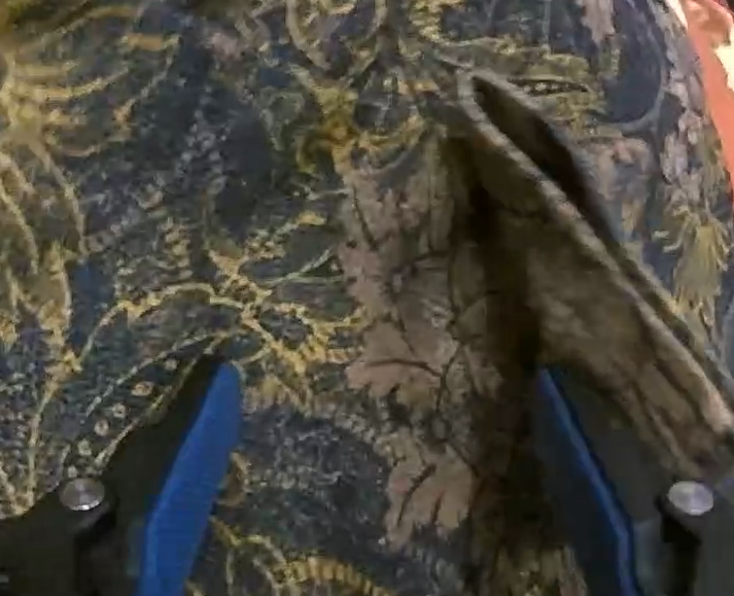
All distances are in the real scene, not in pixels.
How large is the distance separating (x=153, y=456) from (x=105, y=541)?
0.056 feet

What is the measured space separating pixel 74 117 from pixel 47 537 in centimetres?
7.1

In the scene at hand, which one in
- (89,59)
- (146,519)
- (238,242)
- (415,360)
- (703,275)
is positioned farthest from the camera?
(703,275)

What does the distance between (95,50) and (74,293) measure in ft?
0.145

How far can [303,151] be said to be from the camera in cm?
13.1

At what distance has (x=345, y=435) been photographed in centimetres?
13.1

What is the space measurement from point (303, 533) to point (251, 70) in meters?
0.094

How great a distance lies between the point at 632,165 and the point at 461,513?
0.431ft

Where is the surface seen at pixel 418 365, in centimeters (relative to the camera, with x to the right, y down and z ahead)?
(1.2, 1.6, 14.6)

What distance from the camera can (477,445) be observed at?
0.152 m

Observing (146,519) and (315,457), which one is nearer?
(146,519)

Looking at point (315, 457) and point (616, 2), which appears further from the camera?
point (616, 2)

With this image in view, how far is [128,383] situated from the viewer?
10.8 cm

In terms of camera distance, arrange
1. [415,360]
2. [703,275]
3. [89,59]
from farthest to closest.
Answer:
[703,275]
[415,360]
[89,59]

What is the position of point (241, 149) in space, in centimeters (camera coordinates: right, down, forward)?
(-2.5, -2.9, 12.2)

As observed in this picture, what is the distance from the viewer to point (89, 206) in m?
0.105

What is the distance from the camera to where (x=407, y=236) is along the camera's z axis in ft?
0.485

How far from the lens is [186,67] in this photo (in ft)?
0.367

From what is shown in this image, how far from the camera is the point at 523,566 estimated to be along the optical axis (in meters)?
0.150

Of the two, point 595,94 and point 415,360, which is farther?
point 595,94

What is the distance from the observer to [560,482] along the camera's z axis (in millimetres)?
101

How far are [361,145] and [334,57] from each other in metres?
0.021

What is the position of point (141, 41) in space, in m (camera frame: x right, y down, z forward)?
(-0.043, -0.047, 0.106)
